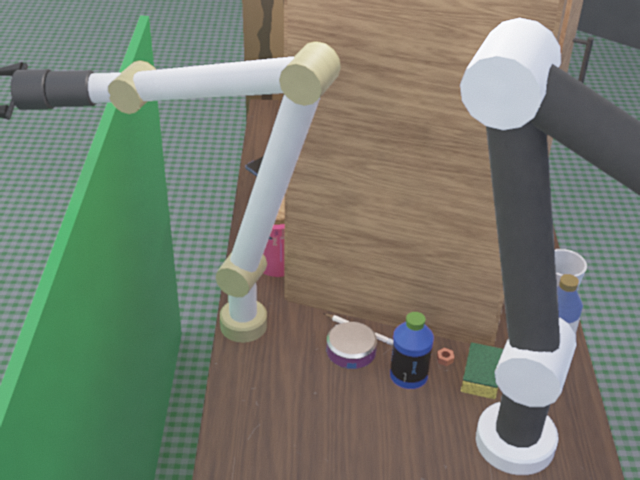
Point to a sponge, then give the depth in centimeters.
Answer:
(481, 370), 151.3 centimeters

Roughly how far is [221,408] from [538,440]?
0.50 metres

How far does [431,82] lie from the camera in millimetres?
1315

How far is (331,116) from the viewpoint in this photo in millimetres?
1402

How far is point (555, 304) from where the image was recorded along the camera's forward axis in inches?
48.66

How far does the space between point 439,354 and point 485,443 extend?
20.7cm

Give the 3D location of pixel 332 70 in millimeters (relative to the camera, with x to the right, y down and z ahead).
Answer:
(17, -228, 1241)

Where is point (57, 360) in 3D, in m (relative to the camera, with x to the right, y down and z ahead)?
(-0.412, 0.189, 1.447)

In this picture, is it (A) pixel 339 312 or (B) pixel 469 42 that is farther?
(A) pixel 339 312

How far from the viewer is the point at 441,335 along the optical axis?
1613mm

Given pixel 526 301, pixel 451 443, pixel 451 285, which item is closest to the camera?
pixel 526 301

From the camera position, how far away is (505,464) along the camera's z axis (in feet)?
4.54

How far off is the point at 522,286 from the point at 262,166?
420 millimetres

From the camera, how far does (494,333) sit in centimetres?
157.8

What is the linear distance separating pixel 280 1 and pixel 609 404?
1.44 m

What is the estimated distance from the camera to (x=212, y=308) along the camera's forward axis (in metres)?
2.85

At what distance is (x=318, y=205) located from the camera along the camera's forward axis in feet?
4.98

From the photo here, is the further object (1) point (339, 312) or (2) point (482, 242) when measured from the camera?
(1) point (339, 312)
